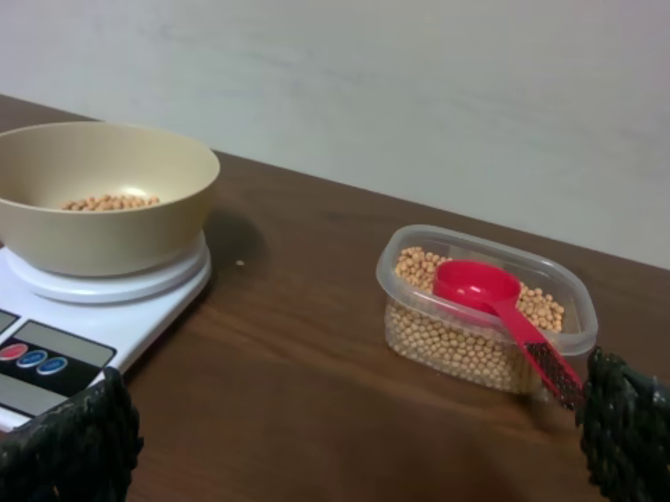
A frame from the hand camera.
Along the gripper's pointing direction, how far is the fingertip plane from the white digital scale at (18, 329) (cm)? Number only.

16.5

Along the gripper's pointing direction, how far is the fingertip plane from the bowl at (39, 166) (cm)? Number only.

28.3

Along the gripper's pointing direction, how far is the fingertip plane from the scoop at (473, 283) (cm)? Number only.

24.0

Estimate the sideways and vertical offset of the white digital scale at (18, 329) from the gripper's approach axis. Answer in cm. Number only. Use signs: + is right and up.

[-21.0, -9.5]

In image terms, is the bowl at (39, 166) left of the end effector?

Yes.

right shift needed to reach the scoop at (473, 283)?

Yes.

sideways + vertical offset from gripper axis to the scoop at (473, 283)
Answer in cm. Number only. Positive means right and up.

[9.7, -10.1]

